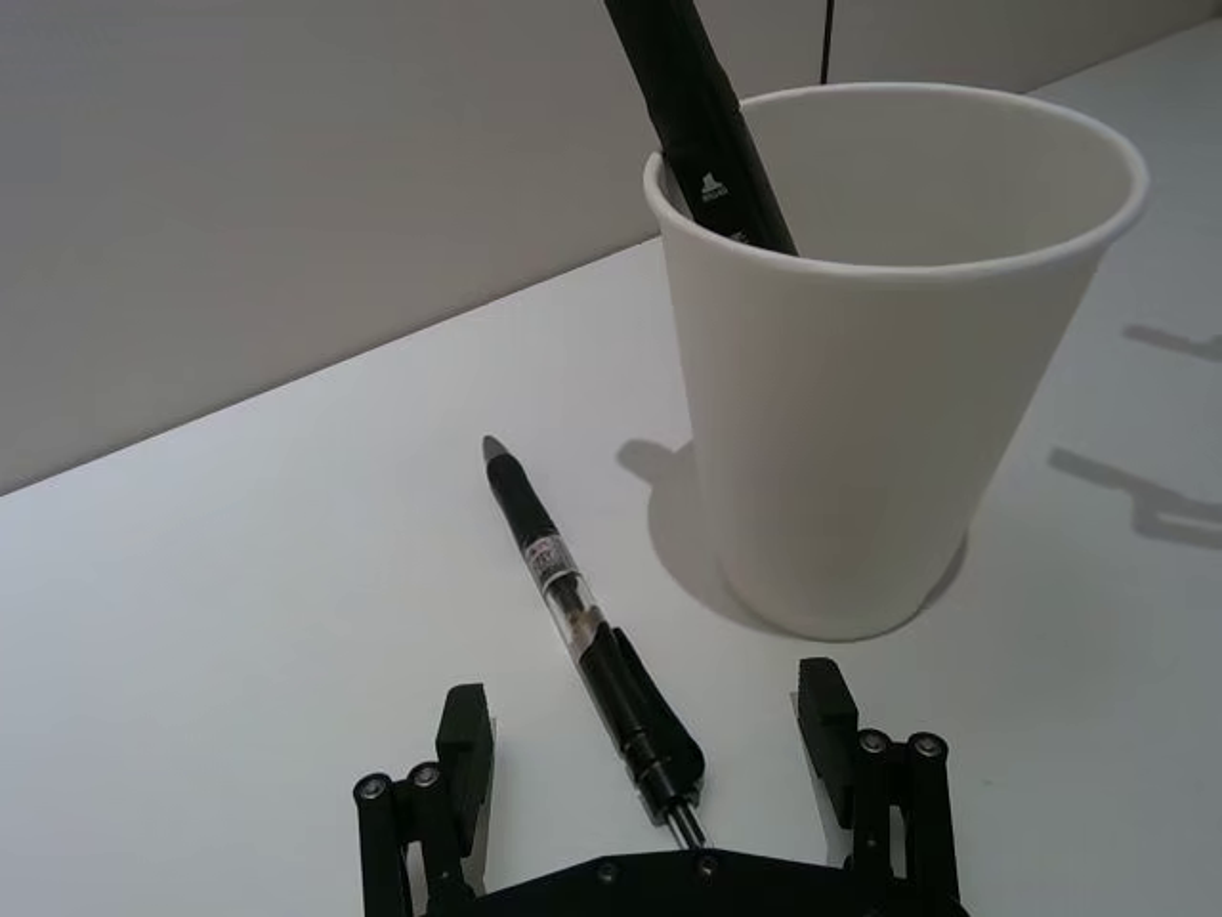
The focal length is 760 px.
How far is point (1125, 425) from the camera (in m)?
0.248
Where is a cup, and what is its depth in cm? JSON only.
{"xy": [898, 365], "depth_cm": 12.2}
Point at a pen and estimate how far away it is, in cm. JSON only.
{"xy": [583, 633], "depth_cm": 19.0}
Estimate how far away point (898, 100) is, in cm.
16.8
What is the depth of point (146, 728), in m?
0.193
